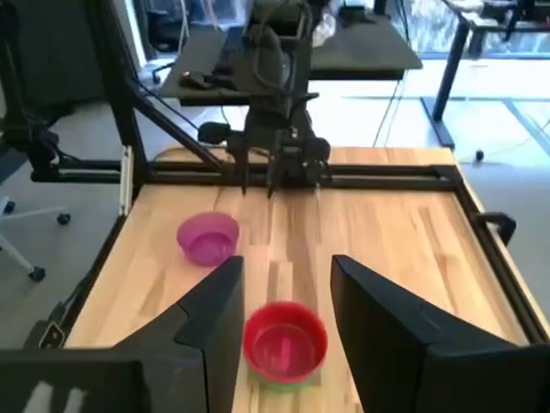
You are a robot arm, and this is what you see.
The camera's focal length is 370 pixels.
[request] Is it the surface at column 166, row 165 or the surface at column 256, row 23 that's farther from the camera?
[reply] The surface at column 166, row 165.
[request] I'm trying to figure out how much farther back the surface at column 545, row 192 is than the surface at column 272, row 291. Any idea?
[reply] 64.4 inches.
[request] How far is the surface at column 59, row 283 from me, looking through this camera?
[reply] 65.2 inches.
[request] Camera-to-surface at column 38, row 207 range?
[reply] 81.2 inches.
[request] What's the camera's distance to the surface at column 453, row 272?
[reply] 27.1 inches.
